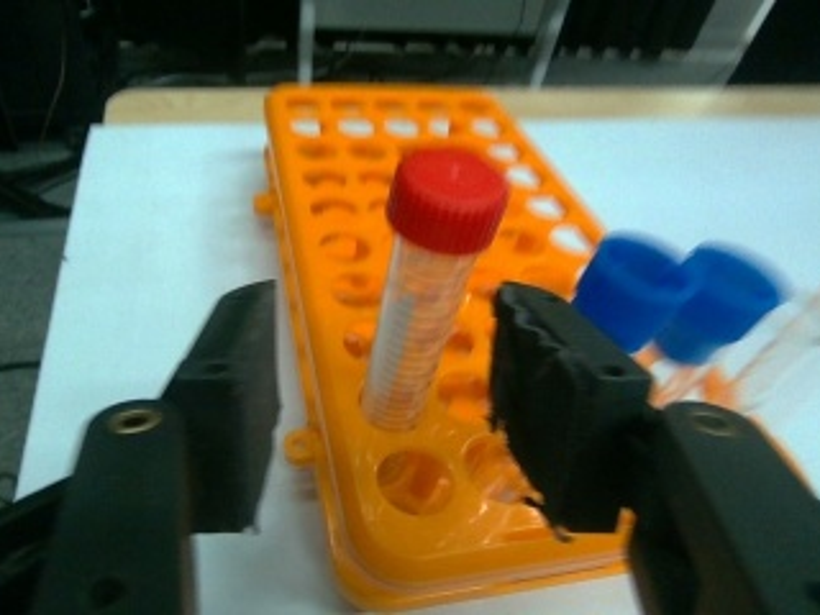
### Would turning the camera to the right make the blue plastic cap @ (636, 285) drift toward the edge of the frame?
no

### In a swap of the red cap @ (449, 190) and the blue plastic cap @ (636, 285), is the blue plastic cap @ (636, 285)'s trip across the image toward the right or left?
left

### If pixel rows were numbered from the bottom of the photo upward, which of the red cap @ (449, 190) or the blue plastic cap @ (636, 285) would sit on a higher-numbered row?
the red cap

